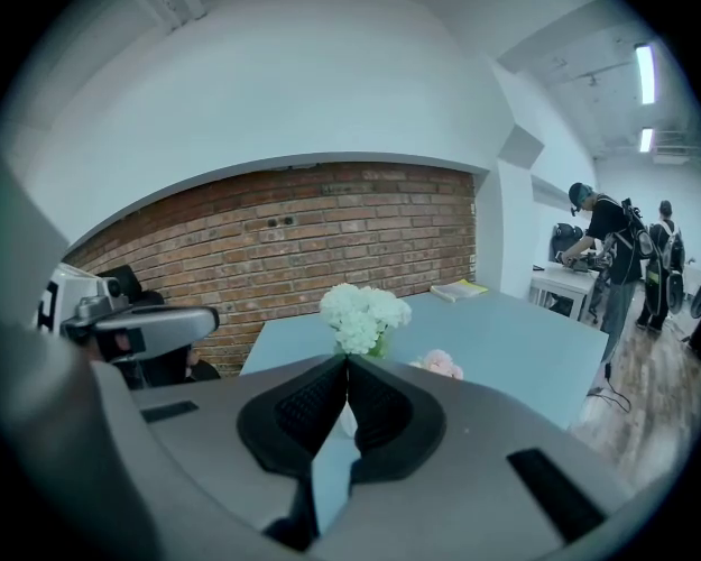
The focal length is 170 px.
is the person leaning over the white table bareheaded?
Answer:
no, they have a cap on.
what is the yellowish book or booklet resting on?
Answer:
it's on the pale blue table, near the brick wall.
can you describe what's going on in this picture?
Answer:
a gripper with black fingers is facing a pale blue table with flowers near its fingertips, set against a brick wall. off to the right, people wearing gear on their backs are standing in a room with a wood-look floor, and one is leaning over a white table. another gripper-like device is partly visible on the left.
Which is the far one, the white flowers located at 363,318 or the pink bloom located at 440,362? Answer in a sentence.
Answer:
In terms of distance to the camera, between the white flowers located at 363,318 and the pink bloom located at 440,362 the larger belongs to the pink bloom.
